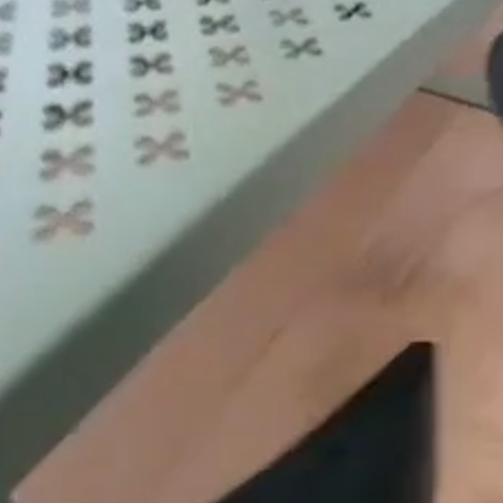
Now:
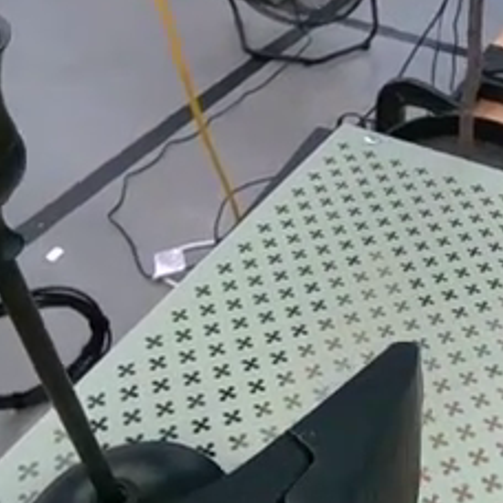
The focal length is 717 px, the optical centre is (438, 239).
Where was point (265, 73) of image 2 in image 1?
hidden
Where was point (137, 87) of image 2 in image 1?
hidden
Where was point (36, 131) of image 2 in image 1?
hidden
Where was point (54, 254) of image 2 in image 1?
hidden
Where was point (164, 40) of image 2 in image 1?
out of view
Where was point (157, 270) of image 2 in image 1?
hidden
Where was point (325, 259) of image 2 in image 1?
out of view
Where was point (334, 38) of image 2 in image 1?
out of view
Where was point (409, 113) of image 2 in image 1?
out of view
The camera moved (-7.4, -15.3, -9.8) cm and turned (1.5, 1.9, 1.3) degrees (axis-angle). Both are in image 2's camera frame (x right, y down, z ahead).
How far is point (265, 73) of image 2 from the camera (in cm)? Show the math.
Same point in image 1: hidden, so can't triangulate
Depth by eye ≈ 238.8 cm
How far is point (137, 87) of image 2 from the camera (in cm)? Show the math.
Same point in image 1: hidden, so can't triangulate
Depth by eye ≈ 226.7 cm
